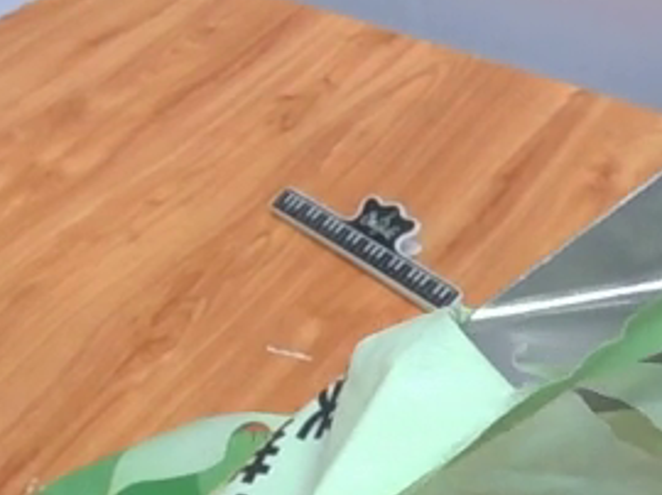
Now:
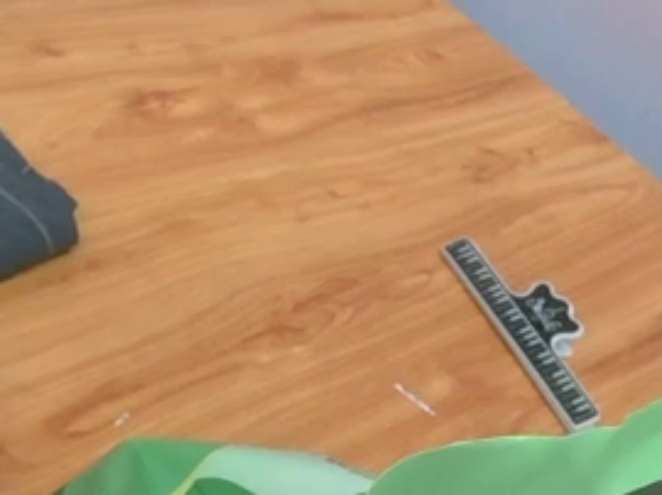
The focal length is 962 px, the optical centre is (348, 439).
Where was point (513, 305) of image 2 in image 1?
[350, 229]
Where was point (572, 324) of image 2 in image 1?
[408, 223]
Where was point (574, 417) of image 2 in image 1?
[440, 304]
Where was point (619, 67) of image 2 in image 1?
out of view
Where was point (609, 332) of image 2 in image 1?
[451, 213]
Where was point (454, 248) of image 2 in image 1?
[281, 201]
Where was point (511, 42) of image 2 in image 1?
out of view
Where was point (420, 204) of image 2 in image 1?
[238, 175]
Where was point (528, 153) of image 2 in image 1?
[324, 82]
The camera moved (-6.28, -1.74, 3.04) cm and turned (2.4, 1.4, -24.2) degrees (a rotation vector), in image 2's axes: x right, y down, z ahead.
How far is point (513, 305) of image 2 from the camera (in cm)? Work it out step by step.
In image 1: (350, 229)
Lens distortion: small
Without the rotation = (350, 229) rotated by (-2.4, -1.4, 24.2) degrees = (404, 284)
Shift in x = 404 - 513 = -109 px
Pixels from centre = 404 - 348 = 56 px
Depth = (focal length * move right - pixels from centre * move ahead) / shift = (962 * (-6.28) - 56 * 3.04) / (-109) = (-6041.36 - 170.24) / (-109) = -6211.6 / (-109) = 57.0 cm
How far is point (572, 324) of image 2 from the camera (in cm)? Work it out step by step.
In image 1: (408, 223)
Lens distortion: small
Without the rotation = (408, 223) rotated by (-2.4, -1.4, 24.2) degrees = (459, 302)
Shift in x = 459 - 572 = -113 px
Pixels from centre = 459 - 348 = 111 px
Depth = (focal length * move right - pixels from centre * move ahead) / shift = (962 * (-6.28) - 111 * 3.04) / (-113) = (-6041.36 - 337.44) / (-113) = -6378.8 / (-113) = 56.4 cm
